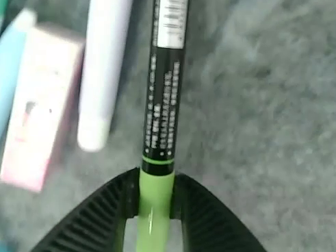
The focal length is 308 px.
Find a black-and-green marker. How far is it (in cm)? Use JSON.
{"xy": [164, 83], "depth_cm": 10.3}
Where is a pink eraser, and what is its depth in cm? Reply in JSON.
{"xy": [36, 103], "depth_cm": 10.7}
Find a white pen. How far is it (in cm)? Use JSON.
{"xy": [110, 49], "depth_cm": 10.4}
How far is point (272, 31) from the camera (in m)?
0.106
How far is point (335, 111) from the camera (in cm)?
11.9
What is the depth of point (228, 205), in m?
0.142
